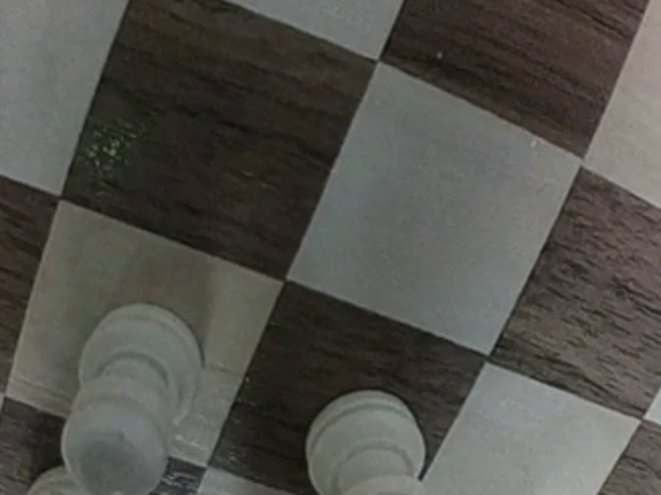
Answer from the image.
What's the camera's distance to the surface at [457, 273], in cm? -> Approximately 9.1 centimeters.
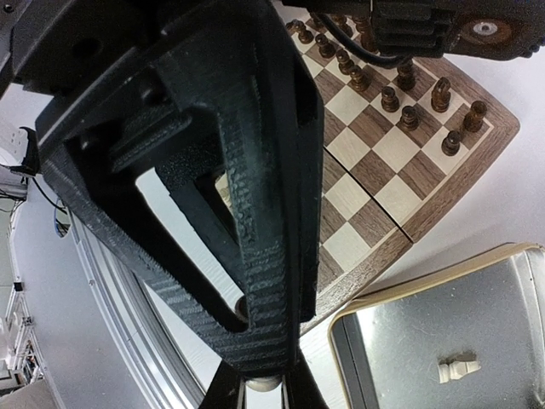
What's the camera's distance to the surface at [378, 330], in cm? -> Approximately 23.8 centimeters.
